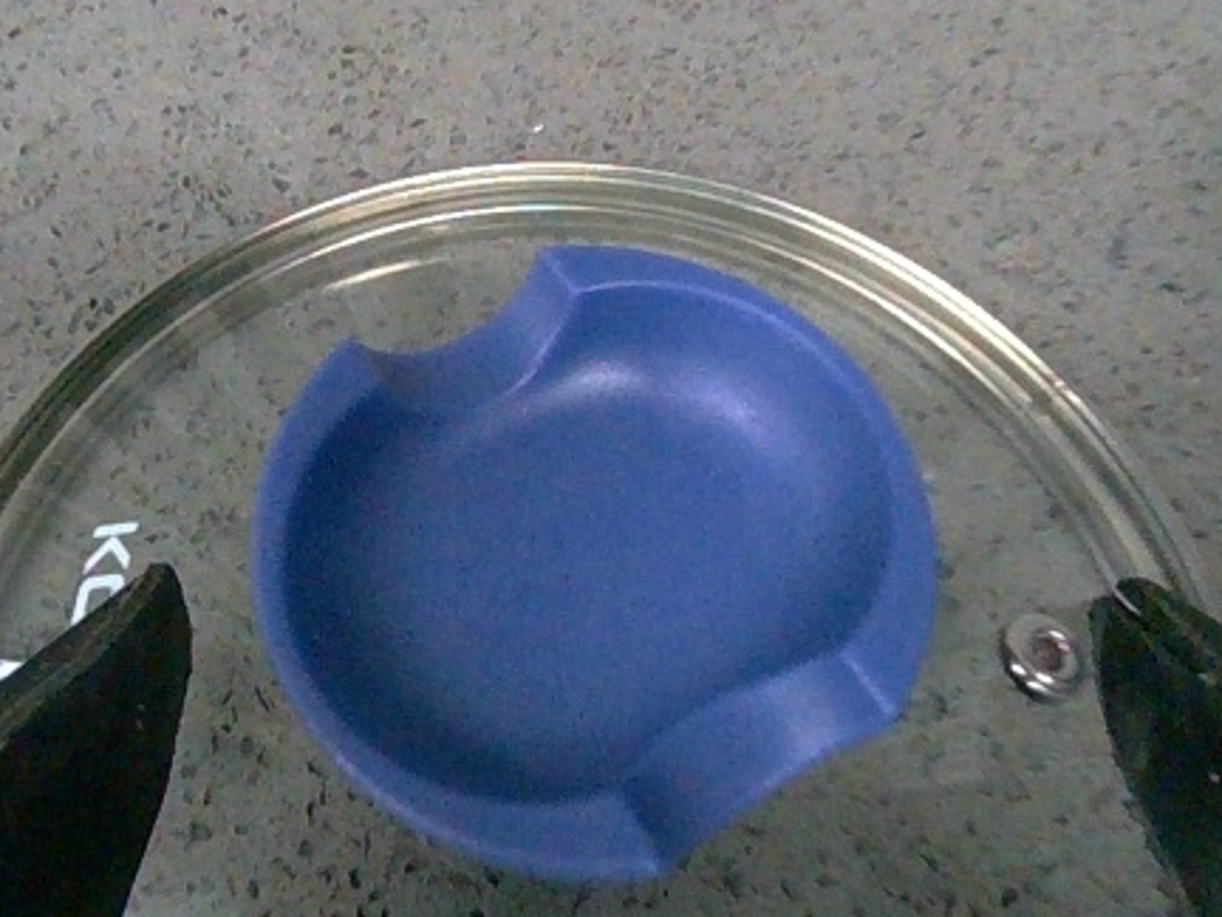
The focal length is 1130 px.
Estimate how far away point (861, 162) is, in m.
0.196
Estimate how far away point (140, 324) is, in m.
0.167
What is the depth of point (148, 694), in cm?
9.2
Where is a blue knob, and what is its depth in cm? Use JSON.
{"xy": [598, 587], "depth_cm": 10.1}
